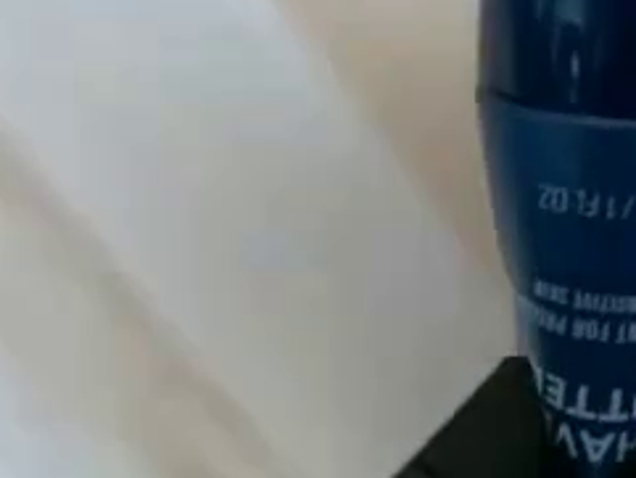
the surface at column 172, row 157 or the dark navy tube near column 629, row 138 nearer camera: the dark navy tube near column 629, row 138
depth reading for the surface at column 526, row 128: 74 mm
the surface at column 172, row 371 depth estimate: 133 mm
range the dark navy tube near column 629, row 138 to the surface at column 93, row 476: 102 mm
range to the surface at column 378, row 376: 125 mm
